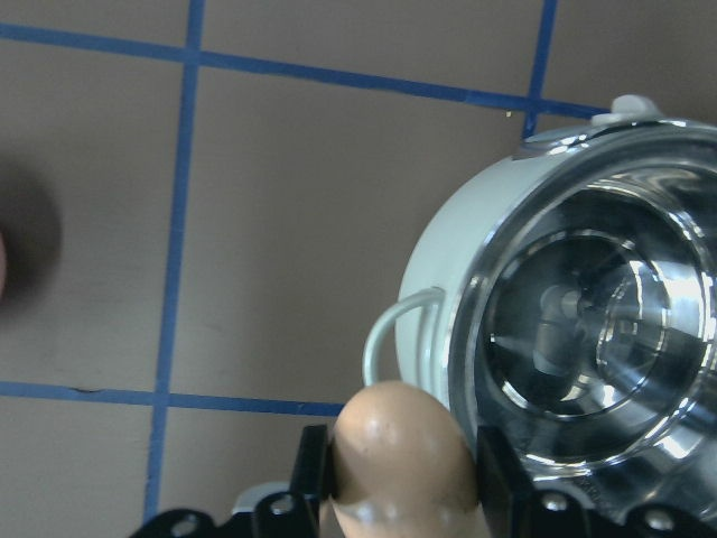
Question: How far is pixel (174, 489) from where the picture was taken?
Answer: 38.4 centimetres

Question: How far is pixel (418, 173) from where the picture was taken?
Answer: 37.6 centimetres

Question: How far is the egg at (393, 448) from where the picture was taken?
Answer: 14.5 centimetres

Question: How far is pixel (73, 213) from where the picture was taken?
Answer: 35.3 centimetres

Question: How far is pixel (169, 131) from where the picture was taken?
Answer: 35.5 centimetres

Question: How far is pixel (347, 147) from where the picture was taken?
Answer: 36.9 centimetres

